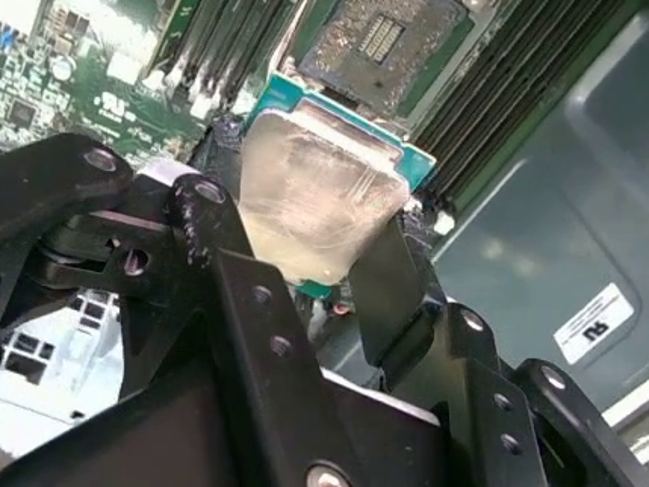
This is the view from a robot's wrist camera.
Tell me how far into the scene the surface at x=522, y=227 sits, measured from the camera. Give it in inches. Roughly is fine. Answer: ~11 inches
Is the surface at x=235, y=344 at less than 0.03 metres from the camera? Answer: No
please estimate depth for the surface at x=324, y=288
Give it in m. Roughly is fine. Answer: ~0.17 metres
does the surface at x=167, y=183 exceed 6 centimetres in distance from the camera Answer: Yes
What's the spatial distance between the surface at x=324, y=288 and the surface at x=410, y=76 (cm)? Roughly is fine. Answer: ~15 centimetres
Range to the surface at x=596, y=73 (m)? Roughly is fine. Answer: ~0.28 metres
